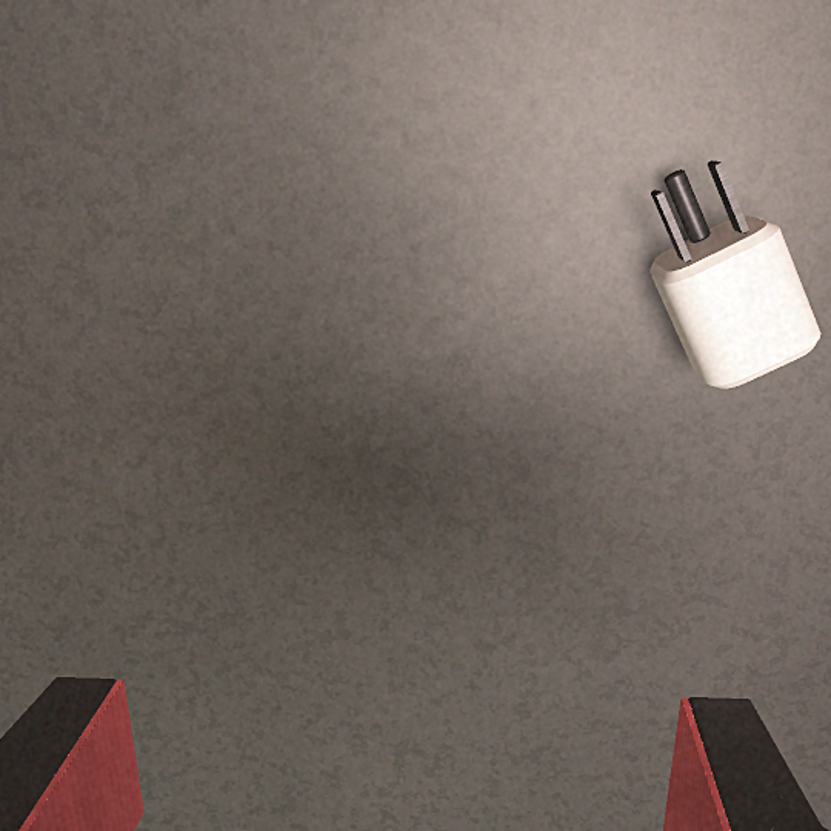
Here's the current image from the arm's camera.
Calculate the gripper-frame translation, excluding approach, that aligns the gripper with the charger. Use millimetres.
right: 61 mm / up: 49 mm
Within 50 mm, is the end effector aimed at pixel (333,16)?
no
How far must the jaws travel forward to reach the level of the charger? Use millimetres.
78 mm
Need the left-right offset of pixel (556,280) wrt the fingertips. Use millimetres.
right: 27 mm
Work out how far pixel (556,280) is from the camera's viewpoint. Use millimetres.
196 mm
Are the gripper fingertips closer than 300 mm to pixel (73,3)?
yes
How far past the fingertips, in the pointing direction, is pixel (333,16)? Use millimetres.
105 mm
